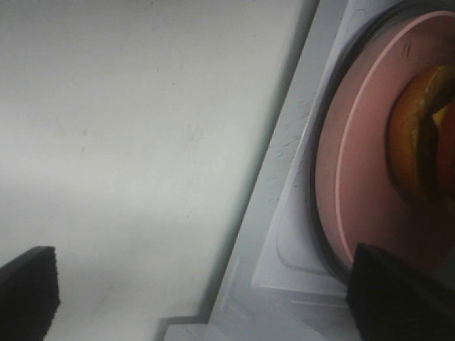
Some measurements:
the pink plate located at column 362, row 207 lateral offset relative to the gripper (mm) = 128 to the right
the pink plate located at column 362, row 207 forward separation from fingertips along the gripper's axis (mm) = 177
